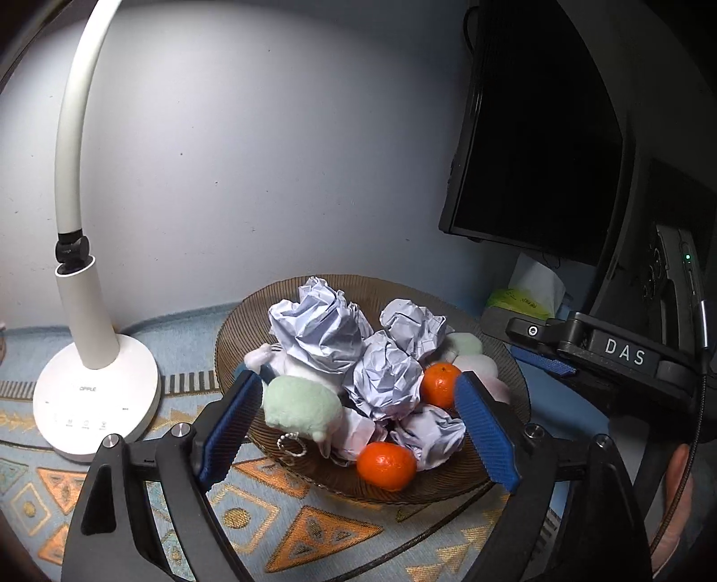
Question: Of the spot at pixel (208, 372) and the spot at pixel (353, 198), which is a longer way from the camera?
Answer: The spot at pixel (353, 198).

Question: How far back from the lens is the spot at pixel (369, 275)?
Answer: 38.7 cm.

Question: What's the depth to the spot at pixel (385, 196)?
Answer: 33.7 cm.

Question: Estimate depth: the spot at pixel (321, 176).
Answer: 28.6 cm.

